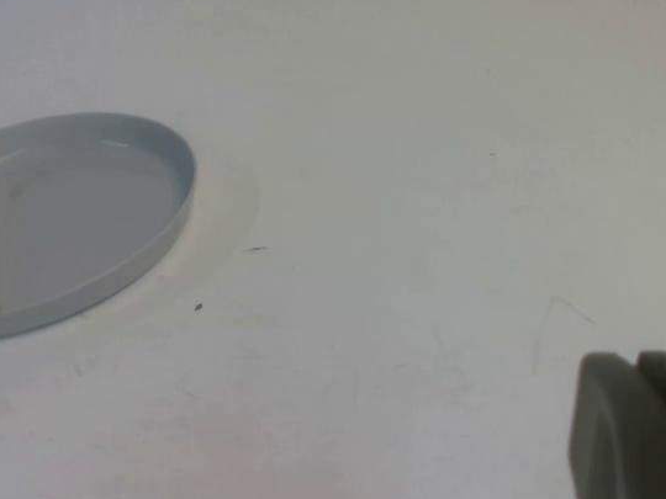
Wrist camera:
60 cm: is the spot at (210,339) farther than that from the camera? Answer: No.
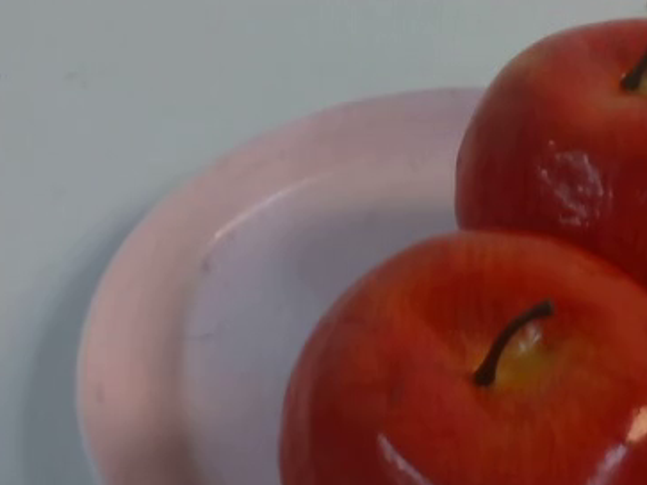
20 cm: is the spot at (344,221) farther than that from the camera? Answer: Yes.
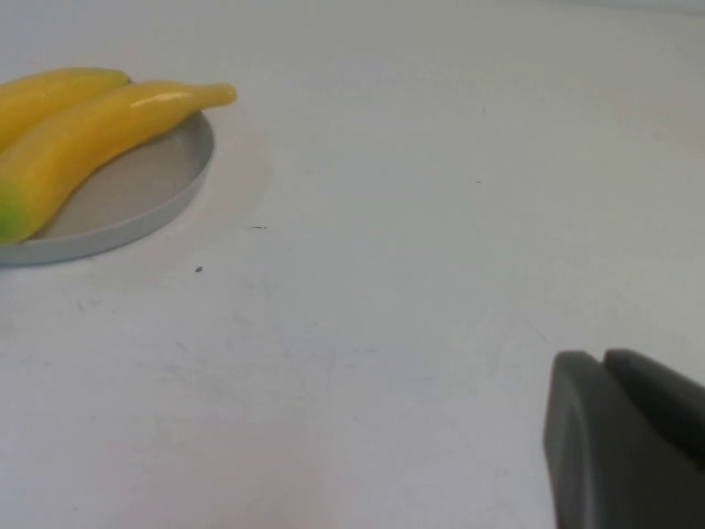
50 cm: is the spot at (394,219) farther than that from the camera? Answer: No.
